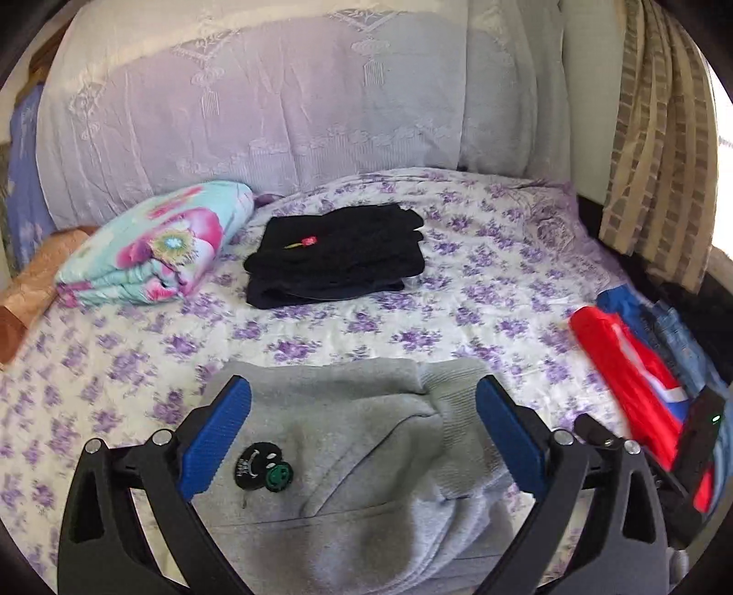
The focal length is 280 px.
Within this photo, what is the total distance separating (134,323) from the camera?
350mm

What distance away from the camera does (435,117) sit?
0.609 metres

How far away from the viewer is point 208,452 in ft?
0.230

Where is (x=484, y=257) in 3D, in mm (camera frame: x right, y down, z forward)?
(278, -100, 595)

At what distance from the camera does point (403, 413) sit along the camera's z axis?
16.7 cm

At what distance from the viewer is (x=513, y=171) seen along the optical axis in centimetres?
71.9

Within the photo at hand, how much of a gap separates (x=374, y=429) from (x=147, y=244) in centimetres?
46.0

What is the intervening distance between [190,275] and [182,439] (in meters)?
0.425

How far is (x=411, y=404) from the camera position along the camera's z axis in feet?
0.565

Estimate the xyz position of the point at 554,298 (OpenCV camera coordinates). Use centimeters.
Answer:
(37.1, -0.6, 45.5)

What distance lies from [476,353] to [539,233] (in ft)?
1.707

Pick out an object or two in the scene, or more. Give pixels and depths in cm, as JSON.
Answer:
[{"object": "pants", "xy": [264, 470], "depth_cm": 15.9}]

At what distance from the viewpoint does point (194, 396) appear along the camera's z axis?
10.57 inches

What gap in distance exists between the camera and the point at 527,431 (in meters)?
0.069

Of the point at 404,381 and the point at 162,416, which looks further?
the point at 162,416

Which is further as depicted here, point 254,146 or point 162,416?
point 254,146

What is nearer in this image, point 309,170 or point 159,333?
point 159,333

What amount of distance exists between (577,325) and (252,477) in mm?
482
